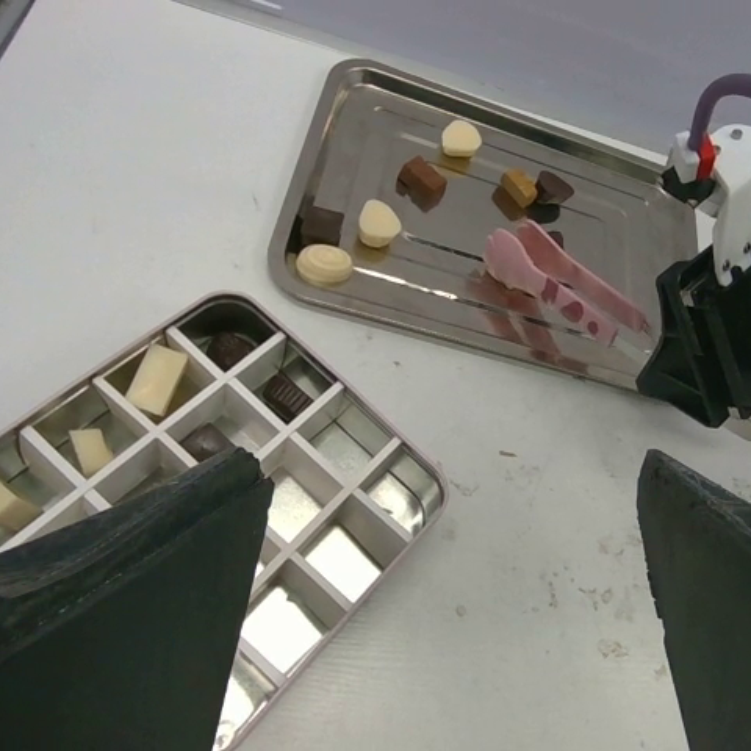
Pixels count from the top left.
Would the gripper have to move left or right to meet the brown chunk at (424, 183)?
left
Project the fingertip-to-brown chunk at (424, 183) vector onto the approach axis: how long is it? Round it.
approx. 15 in
